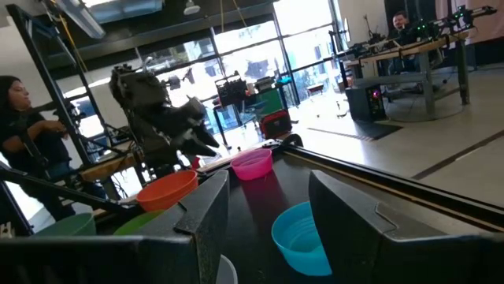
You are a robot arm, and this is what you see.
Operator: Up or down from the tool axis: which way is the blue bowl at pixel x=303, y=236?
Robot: down
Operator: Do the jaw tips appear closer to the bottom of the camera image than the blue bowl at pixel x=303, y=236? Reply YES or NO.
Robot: NO
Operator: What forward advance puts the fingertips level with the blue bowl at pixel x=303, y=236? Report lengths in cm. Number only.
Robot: 20.8
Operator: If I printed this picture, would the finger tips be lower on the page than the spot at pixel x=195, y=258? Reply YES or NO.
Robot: NO
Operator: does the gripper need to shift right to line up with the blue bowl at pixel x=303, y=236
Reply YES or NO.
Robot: YES
